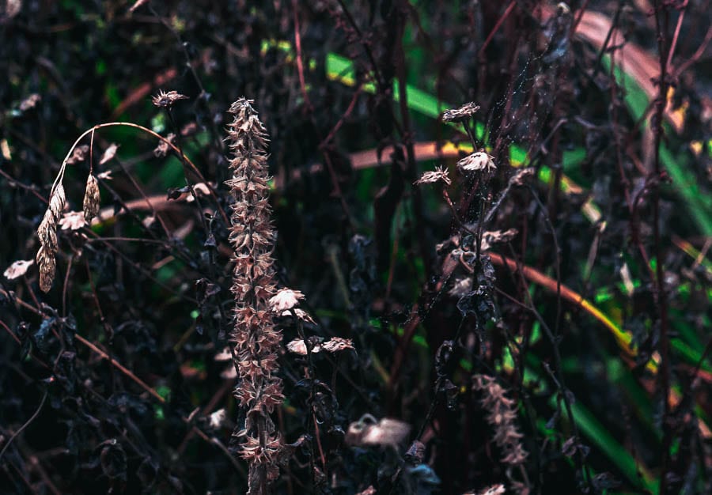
1. For this image, determine the depth of the dried flower stalk located at (254, 297). I need it in inches. Digits only.
17.8
2. From the camera's viewpoint, is the seed pod located at (91, 198) closer in than the point at (108, 255)?
Yep
3. Camera-to-point at (252, 227) range? I need it in inches. Digits only.
17.6
4. The dried seed head located at (46, 268) — depth? I need it in inches. Digits only.
17.6
5. Report the point-to-point distance between the dried seed head located at (46, 268) and the seed pod located at (91, 198). I need it in inches. Digits only.
1.5
